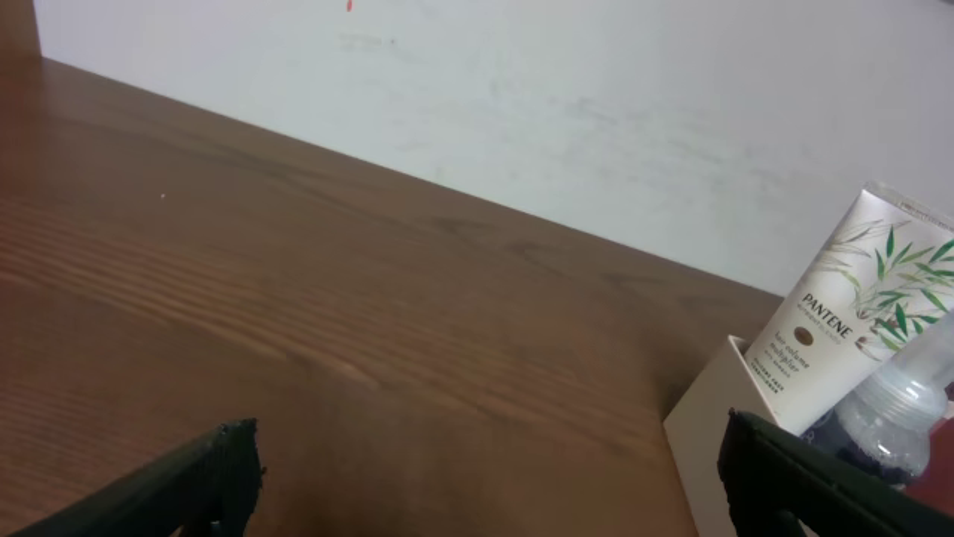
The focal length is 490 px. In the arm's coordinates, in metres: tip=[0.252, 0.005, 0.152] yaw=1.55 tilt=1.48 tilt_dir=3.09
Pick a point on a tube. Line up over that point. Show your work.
Tube: pixel (872, 291)
Where the gripper would land: below the image
Error right in the image ≈ 0.209 m
Error up in the image ≈ 0.141 m
Image right, in the arm's axes = (cos(yaw), sin(yaw)) = (cos(1.55), sin(1.55)) = (0.021, 1.000)
Image up, in the arm's axes = (-sin(yaw), cos(yaw)) = (-1.000, 0.021)
Move = error right × image right + error up × image up = 0.209 × (0.021, 1.000) + 0.141 × (-1.000, 0.021) = (-0.137, 0.212) m
Goal = tip + move = (0.252, 0.005) + (-0.137, 0.212) = (0.115, 0.217) m
Length of the move = √((-0.137)² + 0.212²) = 0.252 m
Lined up already (within 0.02 m)? 0.252 ≥ 0.02, so no
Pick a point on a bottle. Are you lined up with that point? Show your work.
Bottle: pixel (872, 431)
Where the gripper would land: below the image
Error right in the image ≈ 0.246 m
Error up in the image ≈ 0.114 m
Image right, in the arm's axes = (cos(yaw), sin(yaw)) = (cos(1.55), sin(1.55)) = (0.021, 1.000)
Image up, in the arm's axes = (-sin(yaw), cos(yaw)) = (-1.000, 0.021)
Move = error right × image right + error up × image up = 0.246 × (0.021, 1.000) + 0.114 × (-1.000, 0.021) = (-0.109, 0.248) m
Goal = tip + move = (0.252, 0.005) + (-0.109, 0.248) = (0.143, 0.253) m
Length of the move = √((-0.109)² + 0.248²) = 0.271 m
Lined up (within 0.02 m)? 0.271 ≥ 0.02, so no
